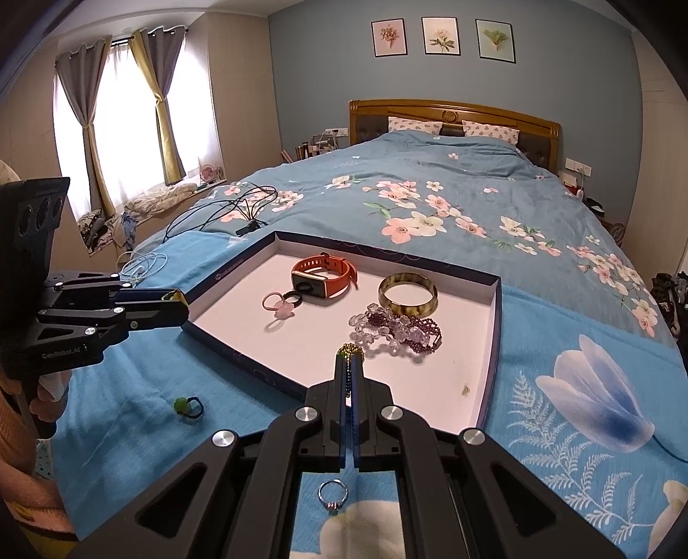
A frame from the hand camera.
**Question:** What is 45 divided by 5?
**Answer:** Nine

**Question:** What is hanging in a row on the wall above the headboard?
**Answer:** Three framed plant pictures

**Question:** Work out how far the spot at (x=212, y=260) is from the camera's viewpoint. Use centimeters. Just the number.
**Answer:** 35.6

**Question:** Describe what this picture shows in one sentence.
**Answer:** A bedroom seen from a gripper's camera, with a shallow box holding a watch, bangle and other jewellery on a blue floral bed, and a second gripper held at the left.

